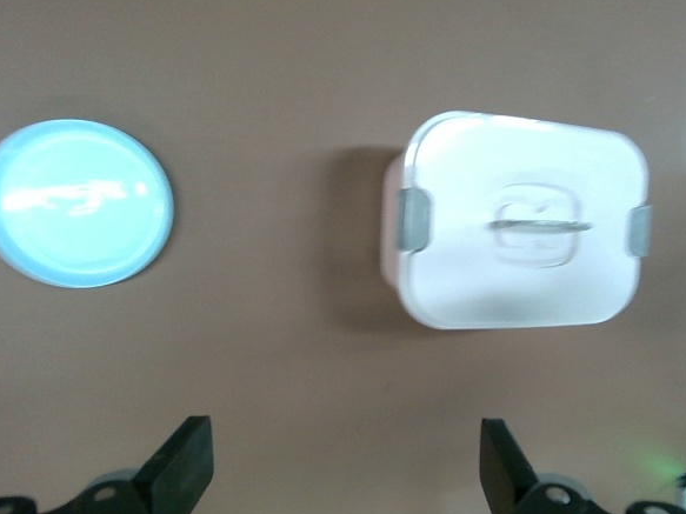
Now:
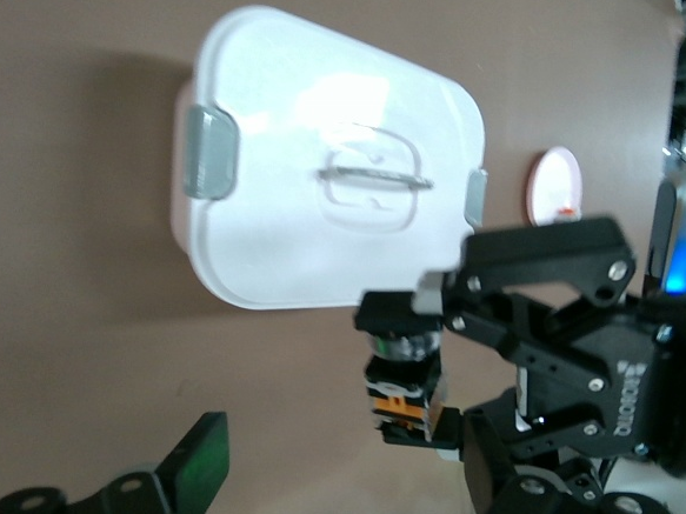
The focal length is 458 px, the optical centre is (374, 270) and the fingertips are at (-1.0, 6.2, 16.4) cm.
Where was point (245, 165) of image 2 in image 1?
[437, 225]
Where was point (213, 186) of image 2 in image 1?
[416, 242]
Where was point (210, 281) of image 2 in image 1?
[414, 309]
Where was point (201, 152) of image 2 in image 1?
[407, 219]
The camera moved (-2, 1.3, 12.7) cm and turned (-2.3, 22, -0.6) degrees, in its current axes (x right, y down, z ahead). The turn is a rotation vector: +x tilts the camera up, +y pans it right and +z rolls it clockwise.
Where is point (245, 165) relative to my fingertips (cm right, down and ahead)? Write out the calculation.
Match in image 1: (437, 225)
Lens distortion: small
Corrected for the turn = (437, 225) rotated by (2.3, -22, 0.6) degrees = (259, 205)
Disparity in y = 205 - 165 = 40 px
Pixels from centre = 205 - 270 = -65 px
Depth = (focal length * move down - pixels from centre * move ahead) / disparity = (458 * 1.3 - (-65) * 12.7) / 40 = (595.4 - (-825.5)) / 40 = 1420.9 / 40 = 35.5 cm
Right of the camera = (x - centre x) * depth / focal length = (245 - 374) * 35.5 / 458 = -10.0 cm
Down from the camera = (y - centre y) * depth / focal length = (165 - 270) * 35.5 / 458 = -8.1 cm
From the fingertips = (right, down, depth) - fingertips = (-10.0, -8.1, 35.5) - (-1.0, 6.2, 16.4) = (-9.0, -14.3, 19.1) cm
Between the fingers? no
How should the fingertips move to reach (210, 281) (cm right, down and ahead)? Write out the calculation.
Match in image 1: (414, 309)
Lens distortion: small, but there's too little parallax to triangulate reliably
Depth: about 34.9 cm
Right of the camera = (x - centre x) * depth / focal length = (210 - 374) * 34.9 / 458 = -12.5 cm
Down from the camera = (y - centre y) * depth / focal length = (281 - 270) * 34.9 / 458 = 0.8 cm
From the fingertips = (right, down, depth) - fingertips = (-12.5, 0.8, 34.9) - (-1.0, 6.2, 16.4) = (-11.5, -5.4, 18.5) cm
Between the fingers? no
